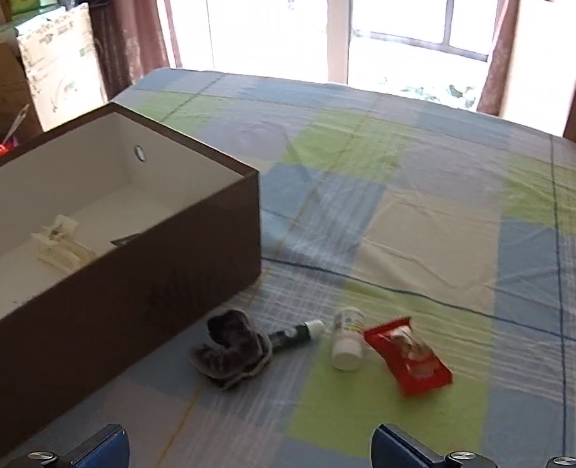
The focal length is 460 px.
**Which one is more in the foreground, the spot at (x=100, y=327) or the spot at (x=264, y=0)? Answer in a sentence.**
In this photo, of the spot at (x=100, y=327) and the spot at (x=264, y=0), the one closer to the camera is the spot at (x=100, y=327).

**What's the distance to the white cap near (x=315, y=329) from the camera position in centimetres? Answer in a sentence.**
The depth of the white cap near (x=315, y=329) is 38.9 centimeters.

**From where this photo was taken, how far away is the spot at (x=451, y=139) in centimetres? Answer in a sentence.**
From the viewpoint of this photo, the spot at (x=451, y=139) is 67.7 centimeters away.

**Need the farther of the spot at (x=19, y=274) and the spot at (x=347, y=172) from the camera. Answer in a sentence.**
Depth comparison of the spot at (x=19, y=274) and the spot at (x=347, y=172): the farther is the spot at (x=347, y=172).

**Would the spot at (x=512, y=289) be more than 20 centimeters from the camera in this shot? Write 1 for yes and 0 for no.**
1

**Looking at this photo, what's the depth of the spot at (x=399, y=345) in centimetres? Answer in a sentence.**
The camera sees the spot at (x=399, y=345) at a depth of 35.9 centimeters.

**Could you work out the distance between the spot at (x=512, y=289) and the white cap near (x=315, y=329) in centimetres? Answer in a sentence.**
The spot at (x=512, y=289) and the white cap near (x=315, y=329) are 21.8 centimeters apart.

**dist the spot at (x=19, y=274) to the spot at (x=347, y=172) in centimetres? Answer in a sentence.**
The actual distance between the spot at (x=19, y=274) and the spot at (x=347, y=172) is close to 41.3 centimeters.

